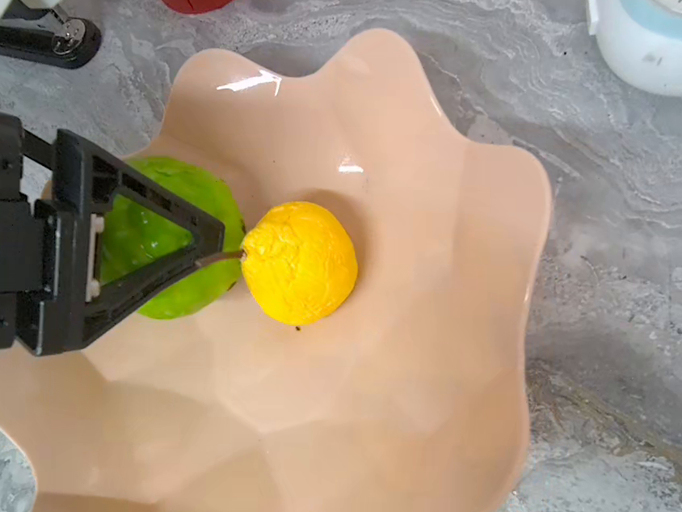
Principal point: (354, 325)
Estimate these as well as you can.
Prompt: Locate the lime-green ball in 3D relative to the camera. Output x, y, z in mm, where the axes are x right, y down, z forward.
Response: -75, -34, 223

